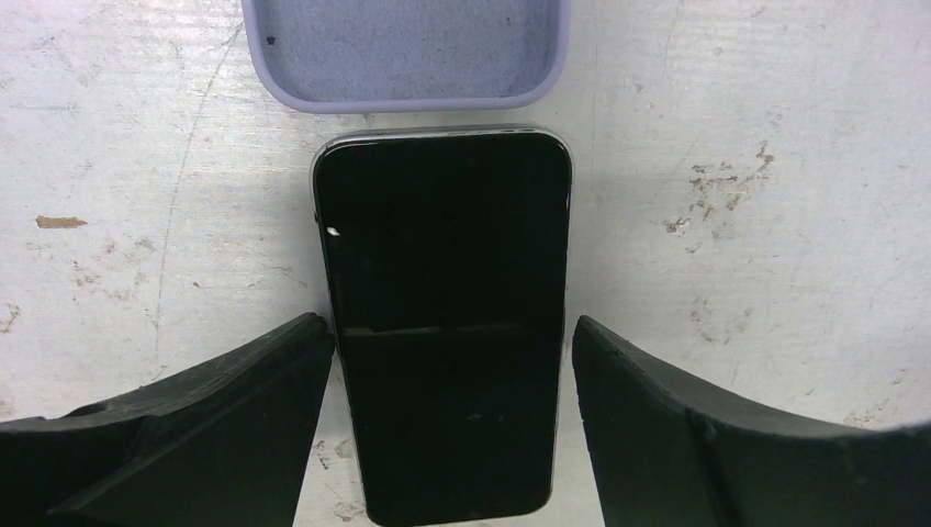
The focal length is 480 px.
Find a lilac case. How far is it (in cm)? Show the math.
Location: (350, 55)
Opposite edges: (251, 56), (564, 56)
Span in the image = 564 − 251 = 313 px
Physical span ≈ 7.6 cm
Distance from the camera = focal length × physical span / span in the image = 480 × 7.6 / 313 = 11.7 cm
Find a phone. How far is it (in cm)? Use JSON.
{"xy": [444, 200], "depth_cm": 13.2}
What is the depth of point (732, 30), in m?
0.13
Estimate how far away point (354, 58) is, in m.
0.12
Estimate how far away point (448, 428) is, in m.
0.16
